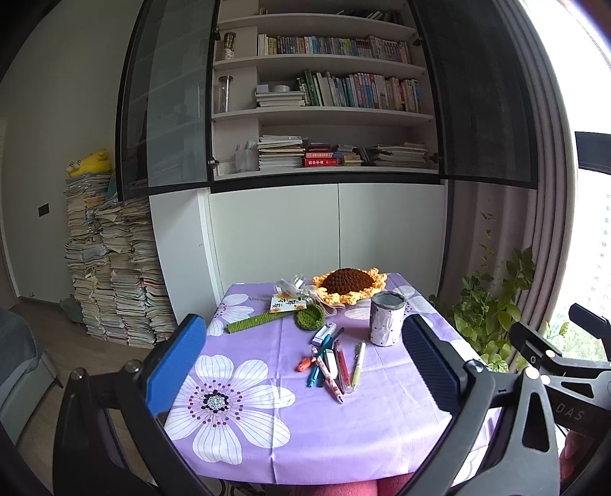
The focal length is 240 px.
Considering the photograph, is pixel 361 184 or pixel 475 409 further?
pixel 361 184

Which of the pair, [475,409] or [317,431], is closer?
[475,409]

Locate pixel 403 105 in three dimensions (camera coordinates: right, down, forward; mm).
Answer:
(492, -731, 955)

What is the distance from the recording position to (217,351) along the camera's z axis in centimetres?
44.1

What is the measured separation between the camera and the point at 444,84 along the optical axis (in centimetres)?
74.7

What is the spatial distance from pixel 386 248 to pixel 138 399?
103.3 centimetres

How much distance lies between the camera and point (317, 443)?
24.4cm

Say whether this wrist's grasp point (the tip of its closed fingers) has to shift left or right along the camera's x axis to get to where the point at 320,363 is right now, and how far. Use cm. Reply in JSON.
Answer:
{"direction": "right", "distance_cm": 2.4}

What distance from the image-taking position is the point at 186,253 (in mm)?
864

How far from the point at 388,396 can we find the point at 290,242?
72.3cm

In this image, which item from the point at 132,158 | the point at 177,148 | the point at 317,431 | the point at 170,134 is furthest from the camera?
the point at 177,148

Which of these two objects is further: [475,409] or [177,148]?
[177,148]

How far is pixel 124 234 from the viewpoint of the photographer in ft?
2.94

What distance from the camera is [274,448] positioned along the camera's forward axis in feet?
0.77

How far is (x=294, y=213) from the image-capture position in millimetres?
918

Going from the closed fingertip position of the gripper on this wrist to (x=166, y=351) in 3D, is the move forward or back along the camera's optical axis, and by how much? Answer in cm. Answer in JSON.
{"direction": "back", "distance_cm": 5.4}

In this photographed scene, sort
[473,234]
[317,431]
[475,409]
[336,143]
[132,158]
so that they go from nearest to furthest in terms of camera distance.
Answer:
[475,409] < [317,431] < [132,158] < [473,234] < [336,143]

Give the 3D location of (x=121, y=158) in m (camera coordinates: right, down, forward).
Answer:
(-0.390, -0.192, 0.351)

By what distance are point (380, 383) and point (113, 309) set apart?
1449 mm

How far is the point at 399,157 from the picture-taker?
1006 mm

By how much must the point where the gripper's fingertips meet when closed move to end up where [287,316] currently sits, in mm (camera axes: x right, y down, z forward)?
(-49, 135, 446)

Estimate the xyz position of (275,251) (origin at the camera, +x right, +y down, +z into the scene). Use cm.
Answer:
(-13.0, 0.8, 95.8)

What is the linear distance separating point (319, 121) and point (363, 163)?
1.010 feet

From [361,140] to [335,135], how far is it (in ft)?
0.49

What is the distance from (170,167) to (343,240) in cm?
70.9

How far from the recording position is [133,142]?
38.5cm

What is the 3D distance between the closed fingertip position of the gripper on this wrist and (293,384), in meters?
0.31
